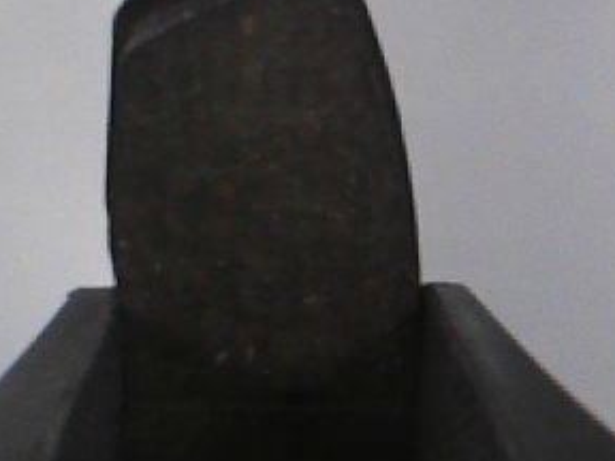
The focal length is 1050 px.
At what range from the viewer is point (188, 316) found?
0.12 metres

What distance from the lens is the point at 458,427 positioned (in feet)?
0.37

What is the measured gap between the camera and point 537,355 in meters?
1.38

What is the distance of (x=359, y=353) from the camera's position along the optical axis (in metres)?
0.13

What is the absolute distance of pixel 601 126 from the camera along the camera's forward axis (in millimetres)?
1703

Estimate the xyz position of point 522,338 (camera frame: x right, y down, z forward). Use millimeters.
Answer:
(277, 137, 1406)

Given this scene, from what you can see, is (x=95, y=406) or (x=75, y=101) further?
(x=75, y=101)

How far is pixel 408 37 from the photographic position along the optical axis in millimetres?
1897

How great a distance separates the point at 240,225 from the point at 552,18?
1899 mm

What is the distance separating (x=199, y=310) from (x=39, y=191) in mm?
1560

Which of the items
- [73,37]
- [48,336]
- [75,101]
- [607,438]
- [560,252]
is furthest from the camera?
[73,37]

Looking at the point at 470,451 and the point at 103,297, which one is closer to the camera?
the point at 470,451

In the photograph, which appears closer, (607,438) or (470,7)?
(607,438)

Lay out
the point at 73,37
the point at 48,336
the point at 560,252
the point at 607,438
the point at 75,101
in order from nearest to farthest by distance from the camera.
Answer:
the point at 607,438, the point at 48,336, the point at 560,252, the point at 75,101, the point at 73,37

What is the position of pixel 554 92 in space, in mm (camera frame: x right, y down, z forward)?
(414, -232, 1768)

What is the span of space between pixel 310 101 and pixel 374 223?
16 mm

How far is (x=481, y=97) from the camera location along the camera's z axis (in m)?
1.77

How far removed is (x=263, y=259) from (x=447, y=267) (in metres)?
1.39

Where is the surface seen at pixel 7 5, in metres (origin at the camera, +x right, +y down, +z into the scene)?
(-0.590, -0.442, 2.020)

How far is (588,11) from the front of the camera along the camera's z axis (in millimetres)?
1931

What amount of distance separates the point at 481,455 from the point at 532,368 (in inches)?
0.65

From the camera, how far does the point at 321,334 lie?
126 mm
